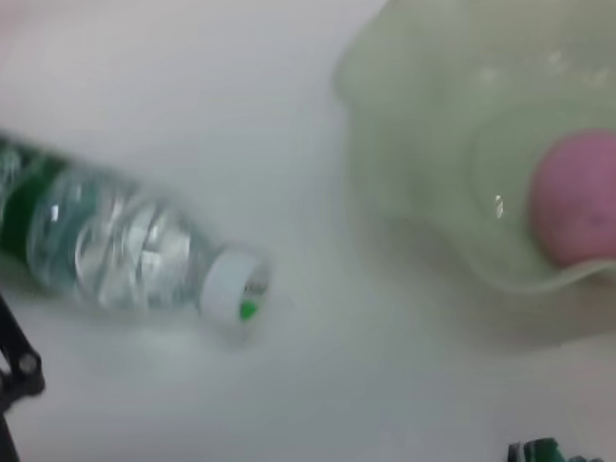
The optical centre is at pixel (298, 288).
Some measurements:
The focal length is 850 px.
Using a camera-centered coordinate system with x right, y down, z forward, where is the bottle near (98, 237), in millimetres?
(-84, -22, 361)
